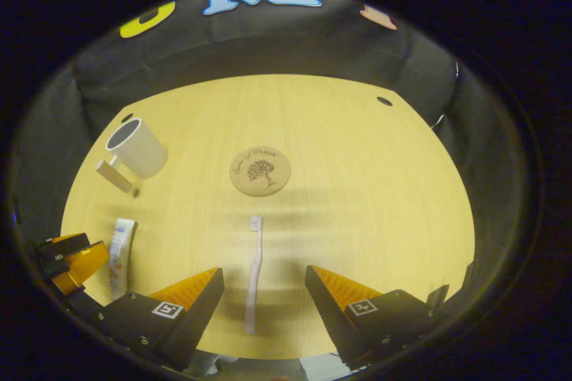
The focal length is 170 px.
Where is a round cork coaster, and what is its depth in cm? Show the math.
Location: (261, 165)
Edges: (229, 171), (291, 171)
Apparent size = 291 − 229 = 62 px
Actual size ≈ 9.7 cm
Distance from the camera = focal length × actual size ÷ apparent size = 170 × 9.7 ÷ 62 = 26.6 cm
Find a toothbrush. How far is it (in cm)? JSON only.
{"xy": [256, 220], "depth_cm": 22.8}
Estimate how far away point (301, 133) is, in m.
0.299
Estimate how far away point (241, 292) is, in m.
0.184
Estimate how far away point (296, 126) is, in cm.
31.1
